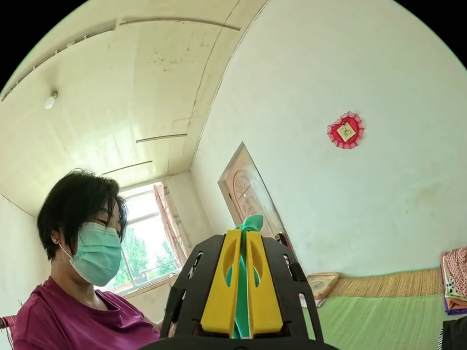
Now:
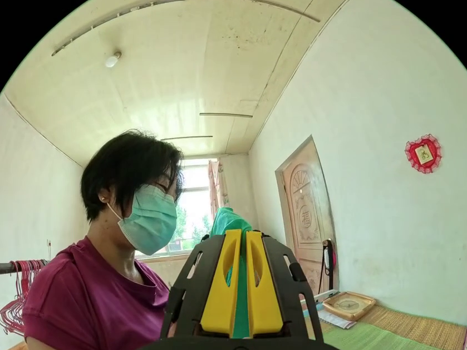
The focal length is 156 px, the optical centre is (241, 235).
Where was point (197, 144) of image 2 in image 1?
[139, 171]
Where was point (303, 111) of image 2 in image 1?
[232, 120]
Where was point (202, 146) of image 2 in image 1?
[144, 172]
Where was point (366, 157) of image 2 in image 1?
[294, 149]
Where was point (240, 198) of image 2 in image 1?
[191, 215]
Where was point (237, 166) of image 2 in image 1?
[182, 185]
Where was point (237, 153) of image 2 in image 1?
[180, 172]
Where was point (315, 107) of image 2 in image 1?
[242, 114]
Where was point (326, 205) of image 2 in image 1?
[269, 203]
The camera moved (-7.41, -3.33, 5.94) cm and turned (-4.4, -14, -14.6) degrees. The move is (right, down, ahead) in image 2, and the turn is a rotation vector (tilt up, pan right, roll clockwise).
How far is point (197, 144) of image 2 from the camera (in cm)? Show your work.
Same point in image 1: (139, 171)
Lens distortion: too large to triangulate
Estimated depth ≈ 261.2 cm
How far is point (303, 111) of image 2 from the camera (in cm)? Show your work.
Same point in image 1: (232, 120)
Lens distortion: too large to triangulate
Estimated depth ≈ 130.2 cm
